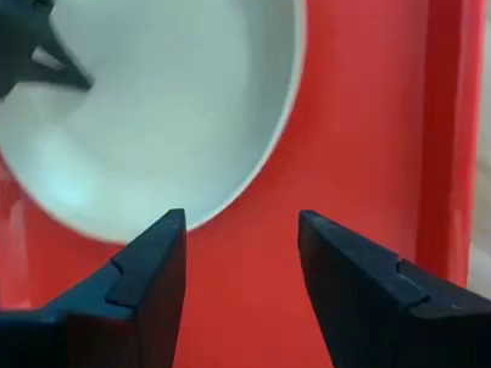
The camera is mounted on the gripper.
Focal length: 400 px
How much do I need to move up or down, in my own frame, to center the gripper on the bowl at pixel 180,11 (centimetres)? Positive means down.
Answer:
-5.3
By how much, and which way, is the bowl at pixel 180,11 off to the side of the gripper (centimetres)? Count left as positive.
Answer:
3.1
Advance the TCP 6 centimetres along its approach direction: would it remain short of the tray at pixel 369,166?
Answer:
Yes
If you want to line up with the tray at pixel 369,166, is it a left or a right move?
Answer:
right
